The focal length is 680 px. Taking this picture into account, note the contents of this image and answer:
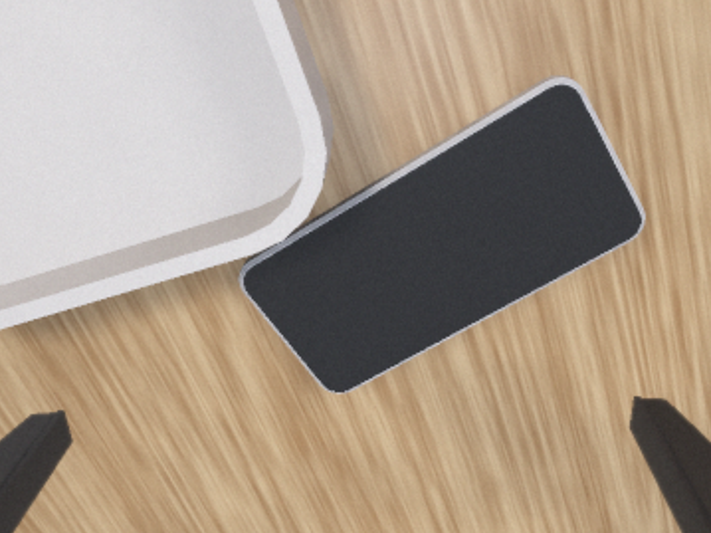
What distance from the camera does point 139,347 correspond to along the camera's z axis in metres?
0.290

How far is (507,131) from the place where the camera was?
0.235 m

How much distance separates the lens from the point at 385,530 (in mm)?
330

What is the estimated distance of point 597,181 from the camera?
24.1cm

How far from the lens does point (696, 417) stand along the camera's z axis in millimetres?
294

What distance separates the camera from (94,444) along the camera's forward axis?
0.314 meters

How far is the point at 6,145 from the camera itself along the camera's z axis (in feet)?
0.827

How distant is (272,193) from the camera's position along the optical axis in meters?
0.255
